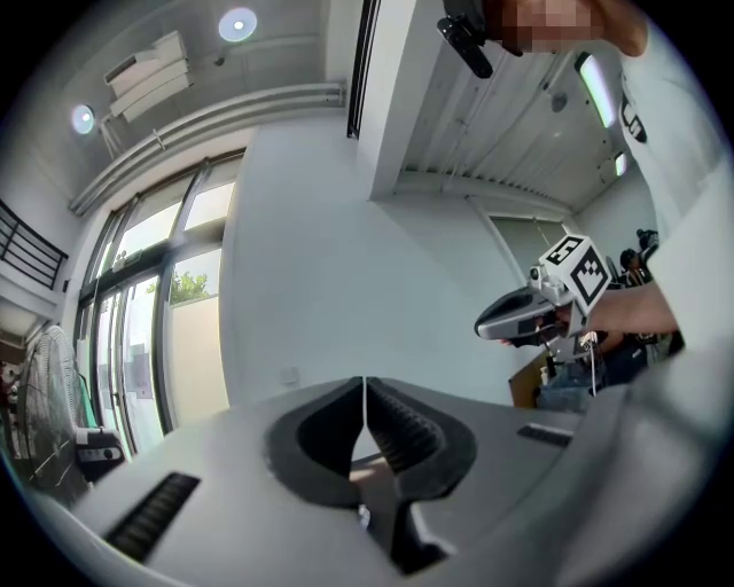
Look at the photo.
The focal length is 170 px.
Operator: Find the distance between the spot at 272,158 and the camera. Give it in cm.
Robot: Approximately 144.6 cm.
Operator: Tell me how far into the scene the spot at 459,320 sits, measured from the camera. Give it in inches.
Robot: Approximately 41.7 in.
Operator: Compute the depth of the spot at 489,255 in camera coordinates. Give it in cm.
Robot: Approximately 132.6 cm.
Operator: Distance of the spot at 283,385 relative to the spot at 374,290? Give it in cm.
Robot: Approximately 74.7 cm.
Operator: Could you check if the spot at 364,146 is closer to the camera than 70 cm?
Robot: No.
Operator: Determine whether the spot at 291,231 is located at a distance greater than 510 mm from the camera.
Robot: Yes.
